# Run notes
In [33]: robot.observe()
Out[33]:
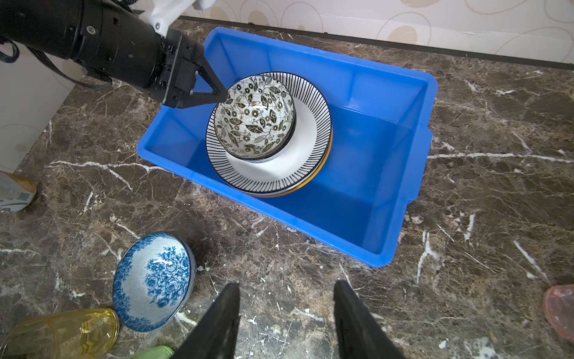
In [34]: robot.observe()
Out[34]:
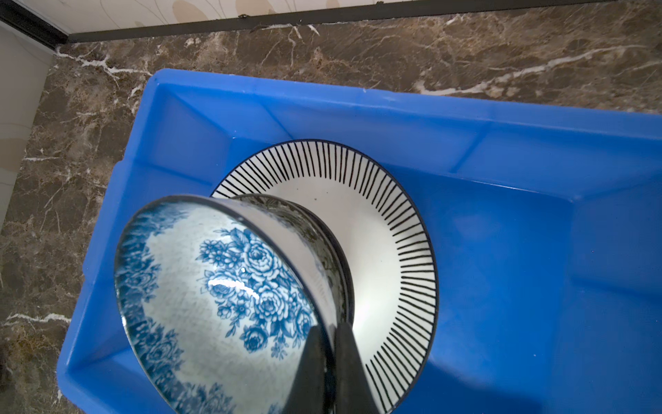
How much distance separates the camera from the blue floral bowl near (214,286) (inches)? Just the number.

5.7

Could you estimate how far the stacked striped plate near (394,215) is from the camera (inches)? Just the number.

6.8

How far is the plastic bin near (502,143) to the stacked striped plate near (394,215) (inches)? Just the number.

3.0

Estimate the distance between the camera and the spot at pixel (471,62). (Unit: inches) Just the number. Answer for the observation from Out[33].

14.7

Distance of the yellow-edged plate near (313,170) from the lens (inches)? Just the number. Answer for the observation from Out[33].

11.3

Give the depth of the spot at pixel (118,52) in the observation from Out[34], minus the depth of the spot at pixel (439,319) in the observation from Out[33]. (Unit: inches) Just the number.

4.0

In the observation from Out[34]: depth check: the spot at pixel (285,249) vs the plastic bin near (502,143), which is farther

plastic bin near (502,143)

